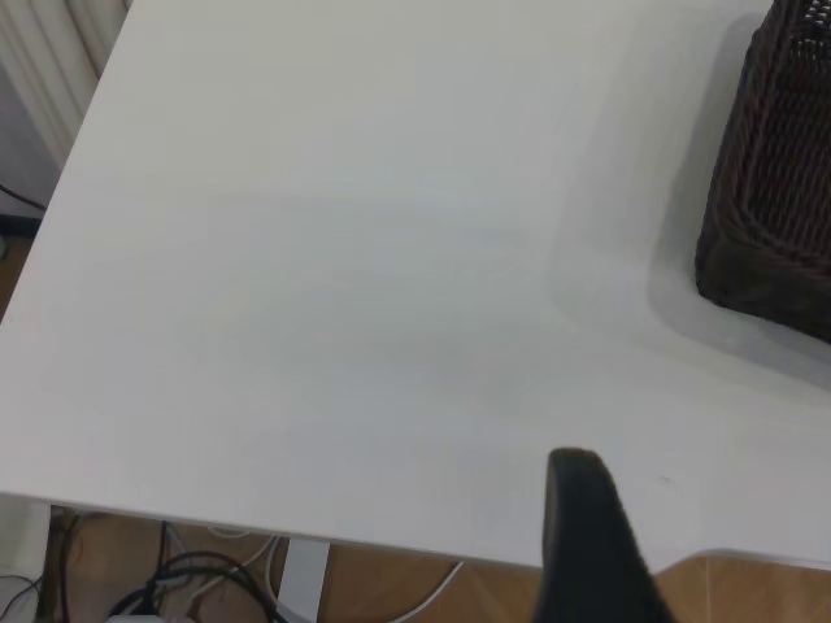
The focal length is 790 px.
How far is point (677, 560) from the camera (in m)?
0.460
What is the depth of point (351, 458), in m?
0.478
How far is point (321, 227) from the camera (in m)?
0.552
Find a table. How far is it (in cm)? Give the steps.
Location: (326, 261)
Edge pixels: (18, 284), (692, 284)
Size in pixels = 692 - 18 = 674 px
Actual size: about 44.7 cm
Distance = focal length * actual size / size in pixels = 790 * 44.7 / 674 = 52.4 cm
